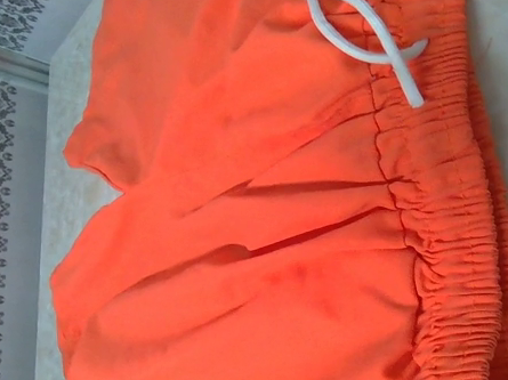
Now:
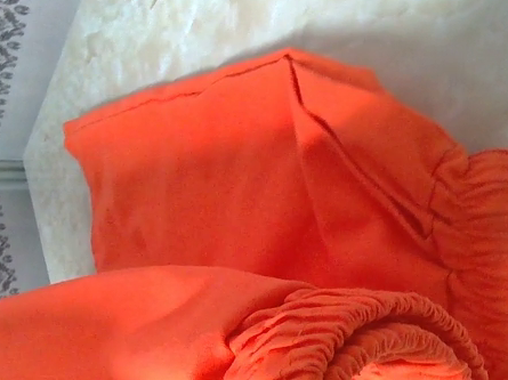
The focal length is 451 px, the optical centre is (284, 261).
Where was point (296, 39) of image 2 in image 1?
hidden
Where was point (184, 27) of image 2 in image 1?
out of view
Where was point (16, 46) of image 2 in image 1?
out of view
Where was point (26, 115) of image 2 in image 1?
[66, 19]
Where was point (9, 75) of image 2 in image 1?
out of view
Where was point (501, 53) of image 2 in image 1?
out of view
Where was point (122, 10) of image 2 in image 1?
out of view
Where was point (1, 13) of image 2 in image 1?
out of view
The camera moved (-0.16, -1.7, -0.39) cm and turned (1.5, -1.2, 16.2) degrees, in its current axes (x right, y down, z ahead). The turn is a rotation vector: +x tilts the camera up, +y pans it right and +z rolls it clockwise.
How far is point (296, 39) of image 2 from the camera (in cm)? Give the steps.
Same point in image 1: hidden, so can't triangulate
Depth by eye ~ 25.6 cm
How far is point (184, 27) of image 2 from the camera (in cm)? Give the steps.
Same point in image 1: out of view, so can't triangulate
Depth by eye ~ 33.9 cm
